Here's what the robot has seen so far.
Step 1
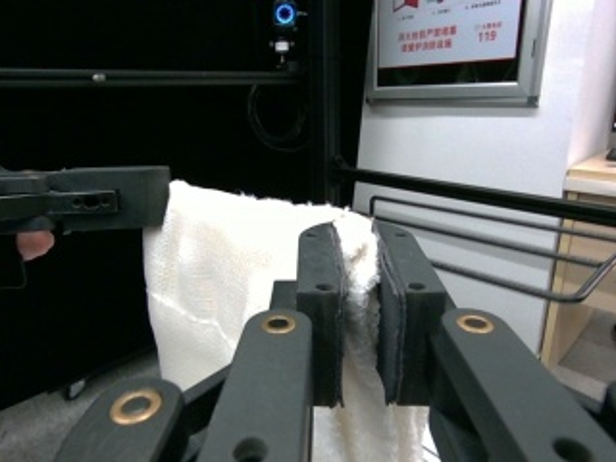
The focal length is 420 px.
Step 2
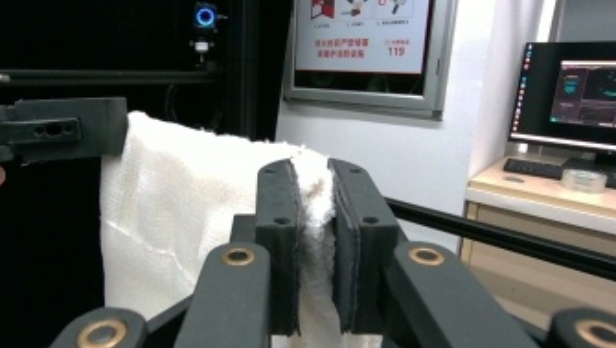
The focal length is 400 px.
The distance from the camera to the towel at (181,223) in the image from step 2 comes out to 0.5 feet.
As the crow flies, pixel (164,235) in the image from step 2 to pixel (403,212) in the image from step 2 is 3.1 feet.
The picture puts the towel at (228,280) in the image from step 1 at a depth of 0.5 feet.
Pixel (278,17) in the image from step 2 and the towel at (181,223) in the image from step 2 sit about 4.4 feet from each other.
